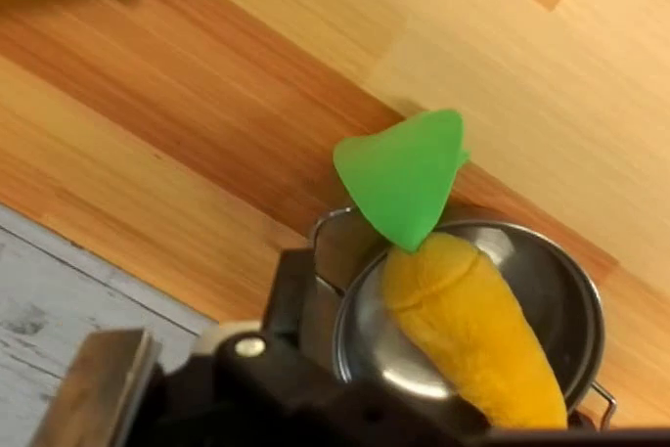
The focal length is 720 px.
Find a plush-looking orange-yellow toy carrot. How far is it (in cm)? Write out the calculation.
Pixel: (454, 308)
Edge pixels: (438, 368), (520, 307)
Size in the image = √((520 - 438)² + (368 - 307)²) = 102 px
Physical size ≈ 3.7 cm
Depth = focal length · physical size / size in the image = 720 · 3.7 / 102 = 26.1 cm
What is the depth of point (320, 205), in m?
0.28
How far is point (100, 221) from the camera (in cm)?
27.1
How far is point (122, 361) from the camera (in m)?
0.11
